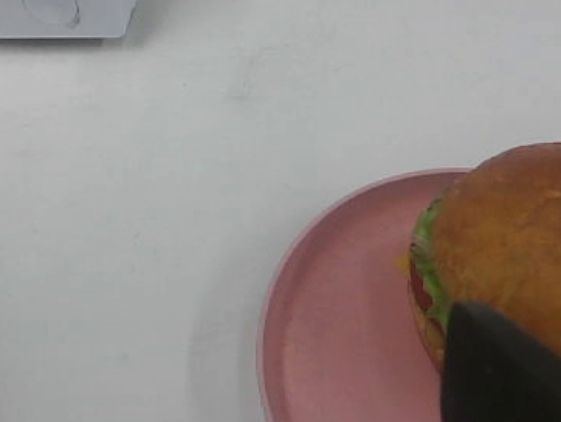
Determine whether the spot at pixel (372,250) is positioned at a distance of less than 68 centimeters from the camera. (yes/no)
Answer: yes
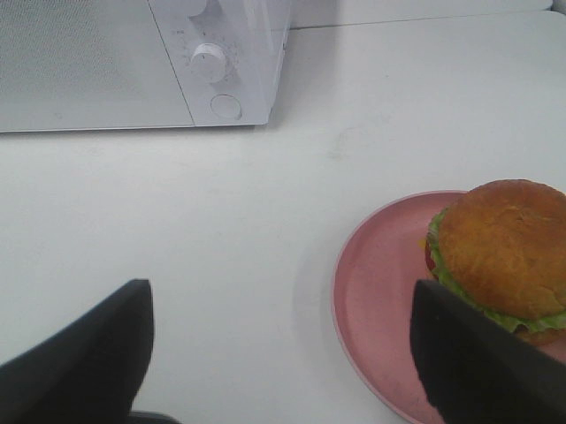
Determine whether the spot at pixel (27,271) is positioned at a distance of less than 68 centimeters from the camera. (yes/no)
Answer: yes
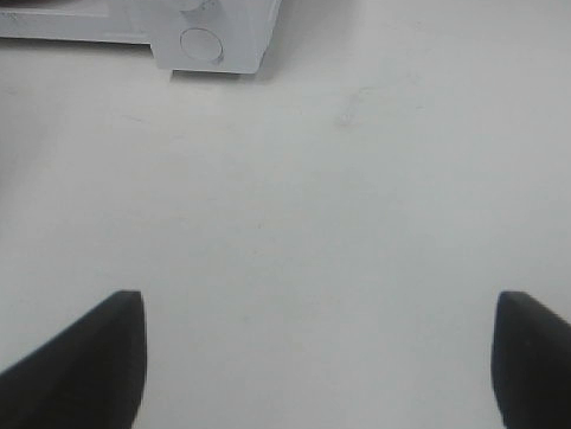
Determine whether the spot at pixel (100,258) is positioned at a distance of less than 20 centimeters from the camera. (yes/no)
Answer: no
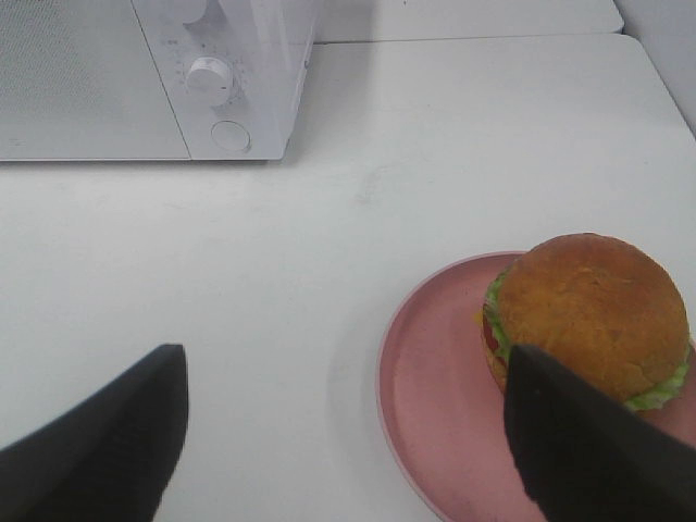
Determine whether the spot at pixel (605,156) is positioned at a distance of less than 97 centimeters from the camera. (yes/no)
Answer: yes
